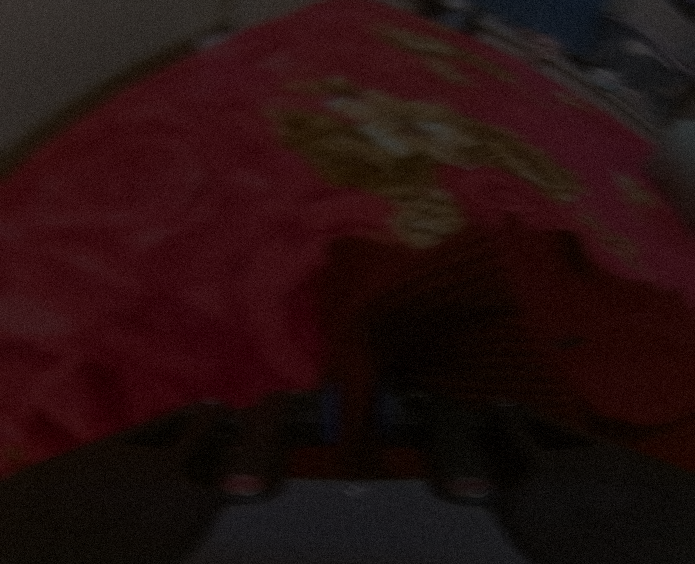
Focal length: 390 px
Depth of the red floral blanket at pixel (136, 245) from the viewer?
24.6 cm.
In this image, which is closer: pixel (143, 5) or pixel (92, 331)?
Pixel (92, 331).
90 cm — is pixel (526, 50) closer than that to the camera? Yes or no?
No.
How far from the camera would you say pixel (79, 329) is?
19.3 cm.
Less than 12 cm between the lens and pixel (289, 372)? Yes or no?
No.
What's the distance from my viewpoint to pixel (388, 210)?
35.2 cm.
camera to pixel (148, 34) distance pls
126.1 cm.
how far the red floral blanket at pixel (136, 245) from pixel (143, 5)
159.0 cm.
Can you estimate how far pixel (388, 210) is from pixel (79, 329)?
27.5 cm.
